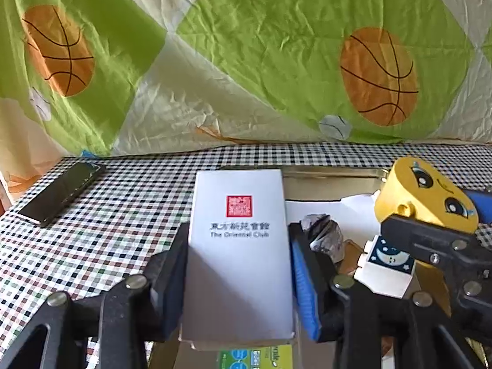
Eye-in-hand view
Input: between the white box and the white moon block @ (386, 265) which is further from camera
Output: The white moon block.
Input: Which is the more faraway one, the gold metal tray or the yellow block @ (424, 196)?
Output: The gold metal tray.
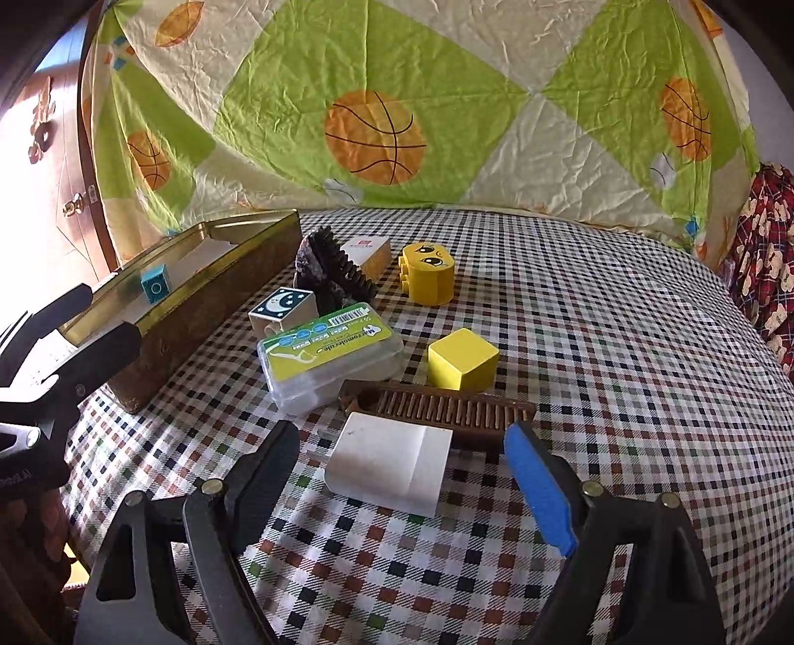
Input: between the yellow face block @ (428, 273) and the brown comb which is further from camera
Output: The yellow face block.
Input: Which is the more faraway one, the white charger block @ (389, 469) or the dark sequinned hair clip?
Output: The dark sequinned hair clip.
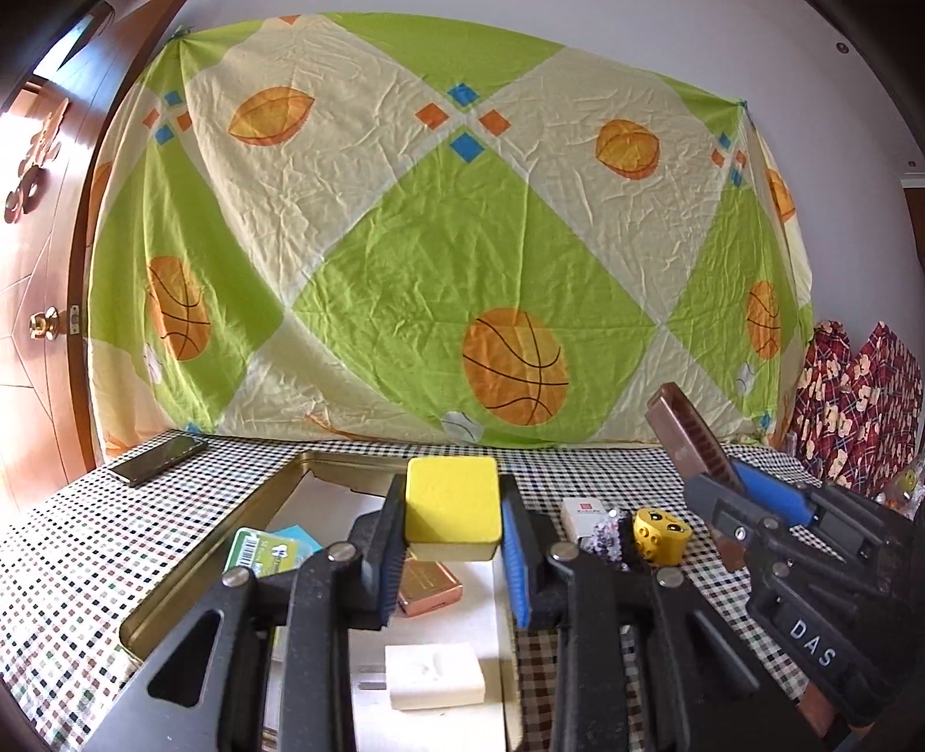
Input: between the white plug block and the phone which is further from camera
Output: The phone.
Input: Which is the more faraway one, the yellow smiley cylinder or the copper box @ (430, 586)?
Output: The yellow smiley cylinder.
